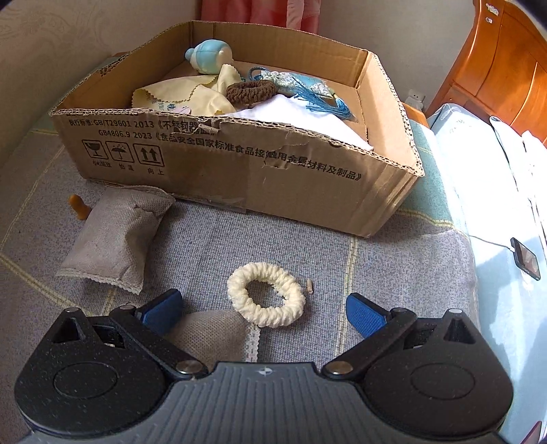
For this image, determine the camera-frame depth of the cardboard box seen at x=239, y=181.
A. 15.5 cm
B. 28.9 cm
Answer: A. 15.5 cm
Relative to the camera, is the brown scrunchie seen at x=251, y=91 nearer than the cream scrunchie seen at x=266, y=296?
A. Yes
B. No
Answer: B. No
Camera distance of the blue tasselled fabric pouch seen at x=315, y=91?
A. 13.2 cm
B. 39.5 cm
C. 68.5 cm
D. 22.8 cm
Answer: D. 22.8 cm
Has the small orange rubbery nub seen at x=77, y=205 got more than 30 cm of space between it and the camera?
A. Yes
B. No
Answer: B. No
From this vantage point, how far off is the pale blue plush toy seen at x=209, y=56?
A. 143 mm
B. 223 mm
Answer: B. 223 mm
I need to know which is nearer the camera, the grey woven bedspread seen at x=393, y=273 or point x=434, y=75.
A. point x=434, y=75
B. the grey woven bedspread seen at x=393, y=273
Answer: B. the grey woven bedspread seen at x=393, y=273
